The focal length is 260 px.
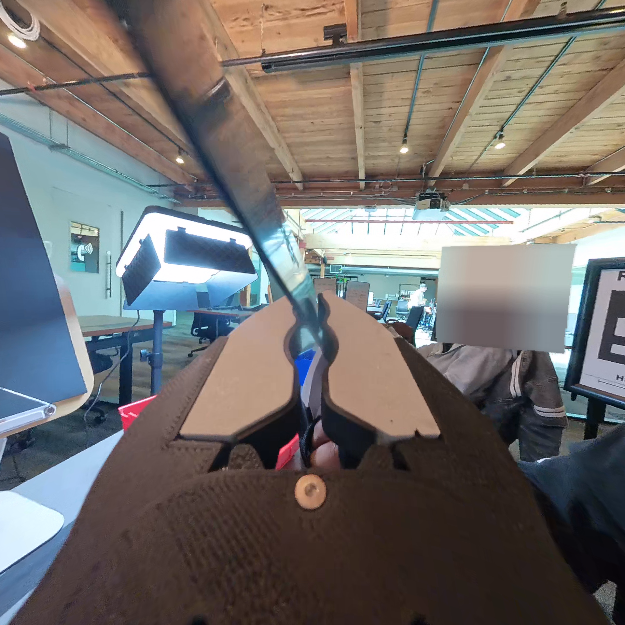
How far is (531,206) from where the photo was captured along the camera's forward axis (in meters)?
4.453

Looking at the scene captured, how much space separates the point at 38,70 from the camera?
300.6 cm

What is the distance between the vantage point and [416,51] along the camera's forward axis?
2044 mm

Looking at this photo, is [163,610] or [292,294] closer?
[163,610]

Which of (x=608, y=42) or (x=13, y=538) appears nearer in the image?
(x=13, y=538)

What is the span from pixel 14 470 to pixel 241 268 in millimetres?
1937

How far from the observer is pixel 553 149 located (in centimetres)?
381.7

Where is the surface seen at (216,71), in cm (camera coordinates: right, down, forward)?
(-2.2, -5.5, 6.0)

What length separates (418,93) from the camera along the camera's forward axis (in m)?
3.016

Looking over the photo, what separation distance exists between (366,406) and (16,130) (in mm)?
5559

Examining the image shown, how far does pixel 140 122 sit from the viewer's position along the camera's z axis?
12.858 ft

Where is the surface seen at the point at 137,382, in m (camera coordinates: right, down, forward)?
(-1.864, 0.751, 2.793)

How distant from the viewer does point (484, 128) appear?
3536 millimetres

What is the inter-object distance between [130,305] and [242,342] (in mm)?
670

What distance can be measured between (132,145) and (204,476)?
19.274 feet

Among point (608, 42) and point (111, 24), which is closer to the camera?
point (608, 42)

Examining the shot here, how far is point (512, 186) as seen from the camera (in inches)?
175.70

